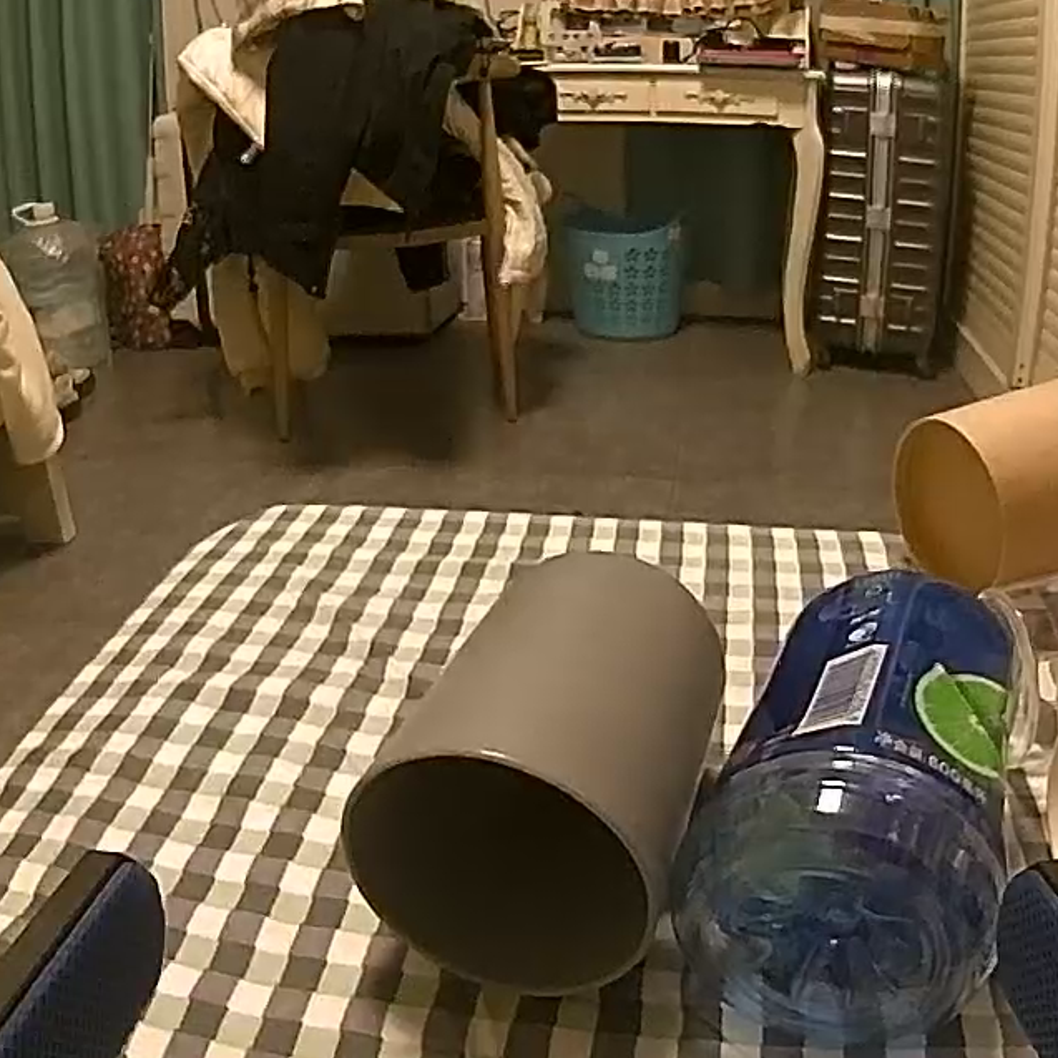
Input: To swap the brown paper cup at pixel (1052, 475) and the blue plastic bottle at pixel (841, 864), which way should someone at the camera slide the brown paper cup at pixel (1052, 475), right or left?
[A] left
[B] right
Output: A
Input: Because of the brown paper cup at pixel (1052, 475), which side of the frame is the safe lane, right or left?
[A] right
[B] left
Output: B
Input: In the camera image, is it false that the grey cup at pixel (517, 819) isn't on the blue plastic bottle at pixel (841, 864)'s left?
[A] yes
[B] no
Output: A
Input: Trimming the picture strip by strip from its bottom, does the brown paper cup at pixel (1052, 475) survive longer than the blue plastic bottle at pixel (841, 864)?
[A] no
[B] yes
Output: B
